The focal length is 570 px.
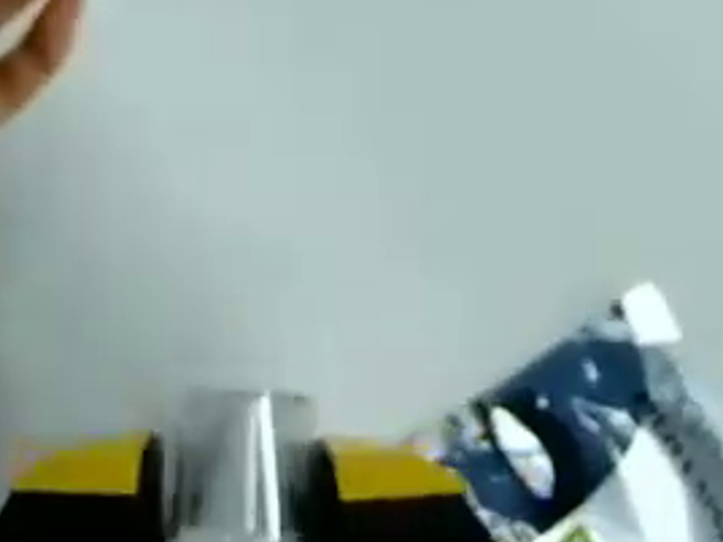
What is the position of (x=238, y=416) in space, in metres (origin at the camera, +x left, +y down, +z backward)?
(0.023, 0.028, -0.107)

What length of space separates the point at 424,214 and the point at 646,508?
11.0cm

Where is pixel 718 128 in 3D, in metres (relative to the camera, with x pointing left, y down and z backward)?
(-0.171, -0.058, -0.225)

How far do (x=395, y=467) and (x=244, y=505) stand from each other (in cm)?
2.7

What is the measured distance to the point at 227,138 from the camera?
0.586 feet

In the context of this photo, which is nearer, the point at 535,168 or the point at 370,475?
the point at 370,475

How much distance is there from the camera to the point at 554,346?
0.155 metres

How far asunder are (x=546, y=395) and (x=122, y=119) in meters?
0.158

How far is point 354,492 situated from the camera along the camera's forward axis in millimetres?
92

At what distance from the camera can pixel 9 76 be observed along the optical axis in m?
0.109

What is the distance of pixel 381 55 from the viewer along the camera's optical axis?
21.2 centimetres

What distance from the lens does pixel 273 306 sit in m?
0.151

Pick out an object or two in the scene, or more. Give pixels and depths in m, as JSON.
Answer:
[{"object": "blue packet", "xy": [643, 473], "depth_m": 0.138}]

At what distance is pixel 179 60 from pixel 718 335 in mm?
217

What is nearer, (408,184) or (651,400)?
(651,400)

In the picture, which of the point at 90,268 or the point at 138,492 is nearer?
the point at 138,492

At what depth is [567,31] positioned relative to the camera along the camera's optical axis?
0.244m

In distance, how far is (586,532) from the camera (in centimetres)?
12.8
